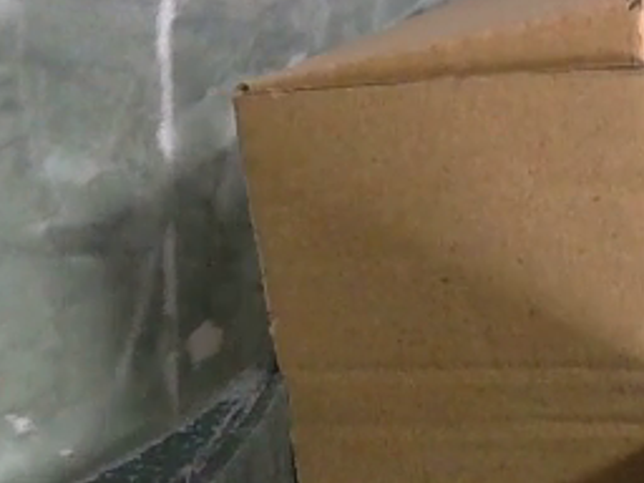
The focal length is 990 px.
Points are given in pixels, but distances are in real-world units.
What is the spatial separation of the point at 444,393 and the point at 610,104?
0.142 ft

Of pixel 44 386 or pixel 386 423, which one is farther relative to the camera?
pixel 44 386

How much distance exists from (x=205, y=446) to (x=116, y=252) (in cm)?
6.3

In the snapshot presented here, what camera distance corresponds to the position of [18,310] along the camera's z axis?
153 millimetres

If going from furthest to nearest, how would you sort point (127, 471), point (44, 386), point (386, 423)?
point (44, 386), point (386, 423), point (127, 471)

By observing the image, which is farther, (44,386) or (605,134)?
(44,386)

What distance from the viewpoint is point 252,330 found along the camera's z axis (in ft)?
0.659

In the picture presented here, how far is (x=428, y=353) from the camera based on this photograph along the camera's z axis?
128mm

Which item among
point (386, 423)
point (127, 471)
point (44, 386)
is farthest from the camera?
point (44, 386)

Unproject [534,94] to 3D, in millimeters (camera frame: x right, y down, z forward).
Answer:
(25, -18, 116)

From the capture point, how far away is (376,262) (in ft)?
0.415

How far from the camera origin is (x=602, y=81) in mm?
114

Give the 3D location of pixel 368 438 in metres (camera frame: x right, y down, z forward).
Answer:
(0.006, 0.027, 0.134)

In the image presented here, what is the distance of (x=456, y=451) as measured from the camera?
13.1cm

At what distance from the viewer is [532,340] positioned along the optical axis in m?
0.124

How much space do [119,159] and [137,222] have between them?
0.036 feet

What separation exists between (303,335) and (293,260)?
0.034 ft

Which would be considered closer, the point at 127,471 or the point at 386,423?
the point at 127,471

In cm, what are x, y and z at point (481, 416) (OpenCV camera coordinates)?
(2.1, 2.3, 12.8)

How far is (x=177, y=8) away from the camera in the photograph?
18.6cm

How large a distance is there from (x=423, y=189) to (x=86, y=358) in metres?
0.069

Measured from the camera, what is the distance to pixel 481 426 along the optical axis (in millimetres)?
129
